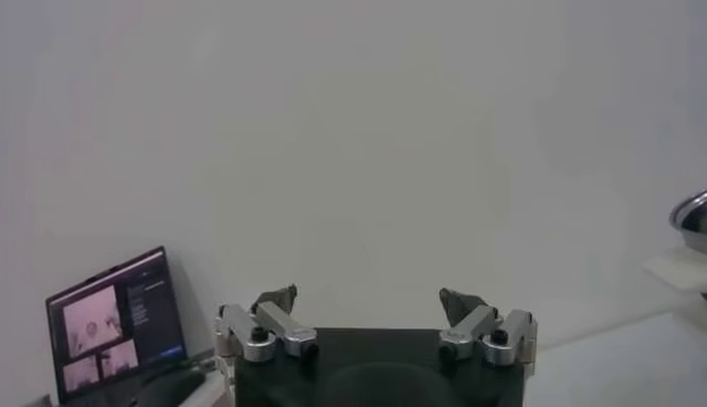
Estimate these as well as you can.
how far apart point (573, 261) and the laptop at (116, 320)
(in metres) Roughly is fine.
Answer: ~0.95 meters
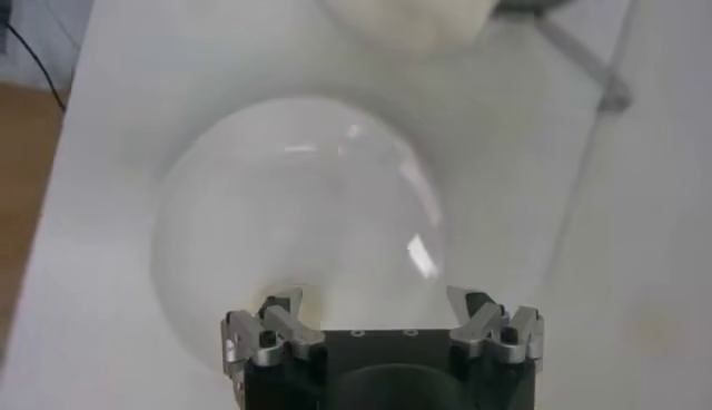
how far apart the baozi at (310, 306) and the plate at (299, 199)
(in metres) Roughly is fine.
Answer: ~0.12 meters
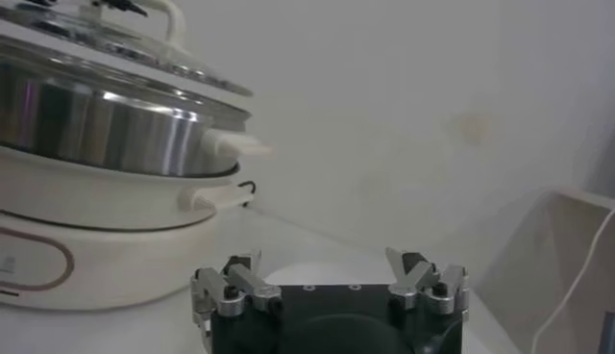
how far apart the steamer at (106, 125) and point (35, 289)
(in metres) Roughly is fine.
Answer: ~0.15 meters
